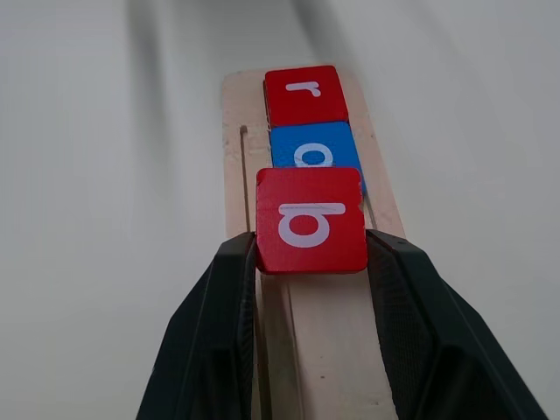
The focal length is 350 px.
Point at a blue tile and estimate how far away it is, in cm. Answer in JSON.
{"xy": [311, 144], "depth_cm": 12.8}
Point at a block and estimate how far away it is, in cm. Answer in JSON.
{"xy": [310, 216], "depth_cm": 9.7}
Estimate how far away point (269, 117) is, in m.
0.14
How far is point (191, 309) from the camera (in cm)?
6.7
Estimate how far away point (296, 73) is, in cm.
14.5
